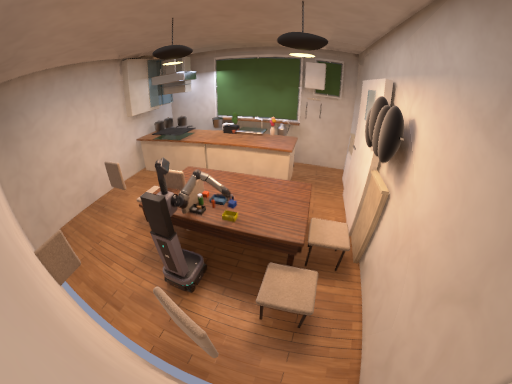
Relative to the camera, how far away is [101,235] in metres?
2.663

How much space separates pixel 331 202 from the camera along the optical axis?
144.03 inches

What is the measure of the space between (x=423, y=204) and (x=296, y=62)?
13.815 ft

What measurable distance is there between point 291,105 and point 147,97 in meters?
3.613

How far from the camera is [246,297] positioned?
6.608 ft

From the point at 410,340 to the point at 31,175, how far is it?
17.120 ft

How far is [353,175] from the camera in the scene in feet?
10.376

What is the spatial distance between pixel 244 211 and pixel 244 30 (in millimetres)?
2934

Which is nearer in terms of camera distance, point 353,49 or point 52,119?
point 52,119

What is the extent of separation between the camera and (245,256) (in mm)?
2545

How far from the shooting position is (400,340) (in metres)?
0.876

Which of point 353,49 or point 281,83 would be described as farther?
point 281,83

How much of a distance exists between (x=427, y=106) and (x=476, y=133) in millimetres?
658

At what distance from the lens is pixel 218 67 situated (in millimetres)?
4496

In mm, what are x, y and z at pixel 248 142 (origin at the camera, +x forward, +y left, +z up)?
(3769, 143, 945)

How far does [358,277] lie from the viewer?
2.176 metres

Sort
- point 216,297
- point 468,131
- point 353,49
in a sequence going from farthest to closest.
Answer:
point 353,49, point 216,297, point 468,131

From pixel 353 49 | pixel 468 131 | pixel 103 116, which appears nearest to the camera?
pixel 468 131

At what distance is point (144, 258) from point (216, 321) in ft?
4.489

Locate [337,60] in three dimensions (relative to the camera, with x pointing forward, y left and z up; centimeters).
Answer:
(365.5, -185.6, 299.5)

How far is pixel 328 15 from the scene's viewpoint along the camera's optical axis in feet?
5.345

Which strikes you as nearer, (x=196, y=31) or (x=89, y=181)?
(x=196, y=31)

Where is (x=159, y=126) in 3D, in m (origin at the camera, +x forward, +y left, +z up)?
(4.729, 2.554, 1.734)
